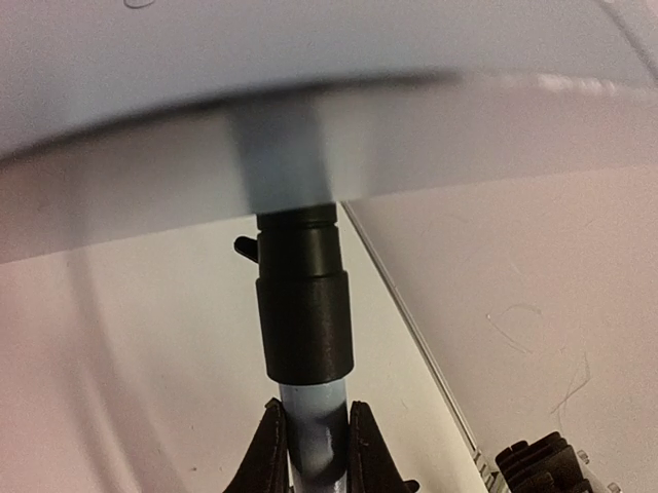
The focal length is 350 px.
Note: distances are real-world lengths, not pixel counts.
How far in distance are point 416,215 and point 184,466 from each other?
19.02 inches

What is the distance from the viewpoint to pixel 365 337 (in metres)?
0.47

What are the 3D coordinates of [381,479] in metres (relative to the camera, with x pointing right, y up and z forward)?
(0.013, -0.048, 0.058)

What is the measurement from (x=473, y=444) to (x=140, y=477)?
21.60 inches

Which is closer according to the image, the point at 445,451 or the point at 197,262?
the point at 197,262

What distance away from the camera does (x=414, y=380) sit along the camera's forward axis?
486 mm

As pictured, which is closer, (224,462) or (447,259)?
(224,462)

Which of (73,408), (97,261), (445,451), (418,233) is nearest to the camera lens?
(73,408)

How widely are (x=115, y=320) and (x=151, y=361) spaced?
0.05 meters

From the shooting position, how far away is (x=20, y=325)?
21.9 centimetres

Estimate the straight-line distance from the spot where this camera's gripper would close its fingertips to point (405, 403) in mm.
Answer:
415

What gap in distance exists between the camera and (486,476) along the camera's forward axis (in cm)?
48.2

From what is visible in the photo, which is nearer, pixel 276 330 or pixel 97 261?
pixel 276 330

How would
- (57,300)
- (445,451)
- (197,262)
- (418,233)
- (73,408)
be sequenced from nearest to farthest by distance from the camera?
1. (73,408)
2. (57,300)
3. (197,262)
4. (445,451)
5. (418,233)

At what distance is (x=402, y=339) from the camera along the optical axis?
51.8cm

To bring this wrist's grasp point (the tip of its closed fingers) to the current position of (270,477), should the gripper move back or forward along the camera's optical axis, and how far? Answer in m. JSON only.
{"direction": "back", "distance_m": 0.034}

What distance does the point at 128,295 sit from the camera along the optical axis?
0.30m

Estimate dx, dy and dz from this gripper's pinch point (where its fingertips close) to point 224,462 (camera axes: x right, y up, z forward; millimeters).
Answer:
(-87, -153, 179)

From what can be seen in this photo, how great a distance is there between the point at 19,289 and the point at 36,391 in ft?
0.31

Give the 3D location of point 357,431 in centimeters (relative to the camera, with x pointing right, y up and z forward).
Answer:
(0.9, -4.5, 7.4)

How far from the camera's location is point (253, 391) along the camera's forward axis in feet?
1.09

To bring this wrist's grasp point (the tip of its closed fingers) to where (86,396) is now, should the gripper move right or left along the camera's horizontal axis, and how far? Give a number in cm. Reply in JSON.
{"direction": "left", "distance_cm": 19.6}

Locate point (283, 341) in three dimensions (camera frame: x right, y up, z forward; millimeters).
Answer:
(-9, -24, 81)

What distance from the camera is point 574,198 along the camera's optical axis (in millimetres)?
395

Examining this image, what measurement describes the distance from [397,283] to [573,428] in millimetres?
408

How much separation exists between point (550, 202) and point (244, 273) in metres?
0.42

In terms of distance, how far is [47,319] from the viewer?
9.43 inches
